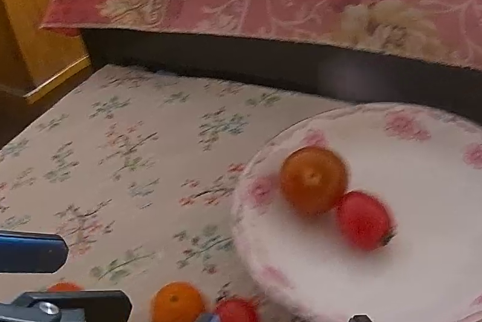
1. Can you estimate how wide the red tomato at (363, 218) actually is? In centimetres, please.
3.6 centimetres
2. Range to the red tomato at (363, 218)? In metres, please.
0.242 metres
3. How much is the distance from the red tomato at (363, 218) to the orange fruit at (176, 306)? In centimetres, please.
11.0 centimetres
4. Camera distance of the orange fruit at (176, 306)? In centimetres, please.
22.6 centimetres
